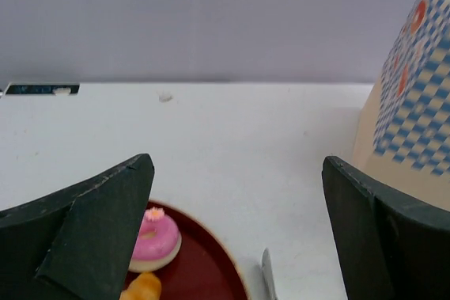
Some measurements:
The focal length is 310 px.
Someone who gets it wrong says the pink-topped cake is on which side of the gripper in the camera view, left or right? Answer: right
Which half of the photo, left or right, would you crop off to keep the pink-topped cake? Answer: right
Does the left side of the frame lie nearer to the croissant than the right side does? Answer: yes
